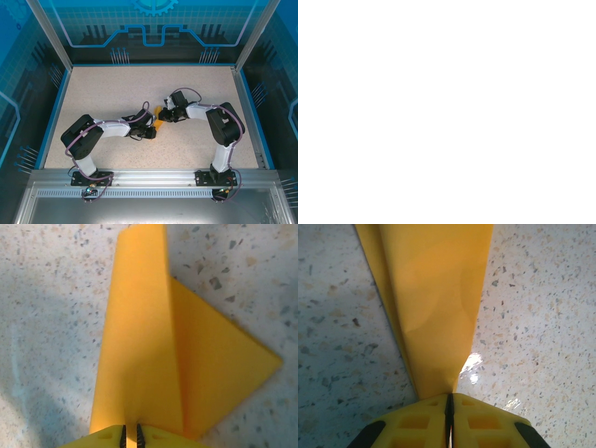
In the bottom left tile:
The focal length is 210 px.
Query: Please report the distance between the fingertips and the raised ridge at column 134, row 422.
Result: 6 mm
